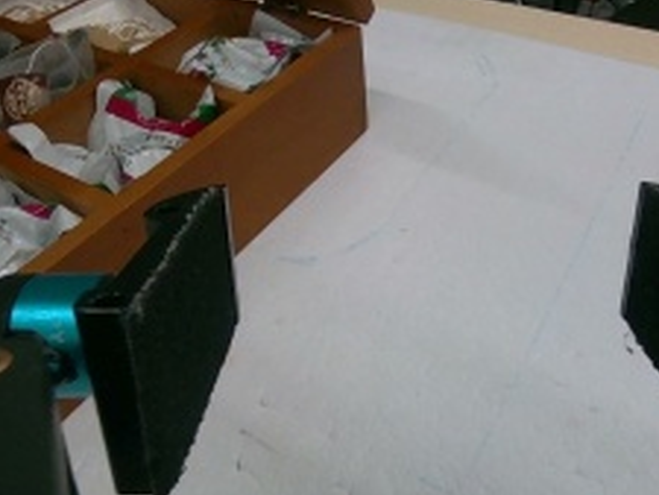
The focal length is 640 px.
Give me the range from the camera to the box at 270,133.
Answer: 0.240 meters.
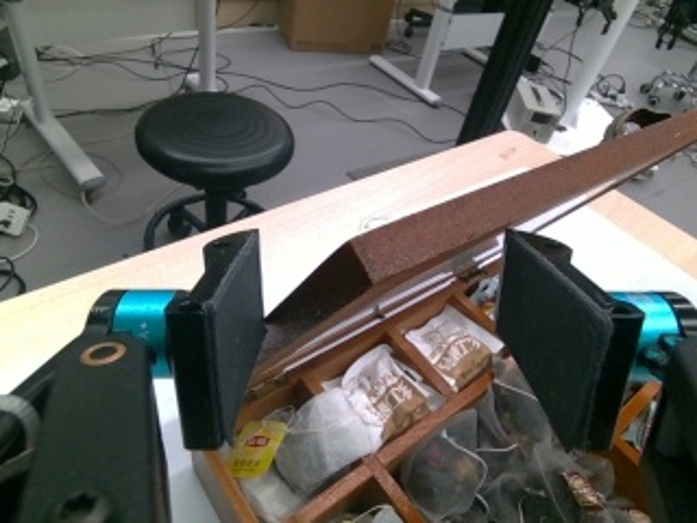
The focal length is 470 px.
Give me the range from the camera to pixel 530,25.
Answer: 1.186 meters.
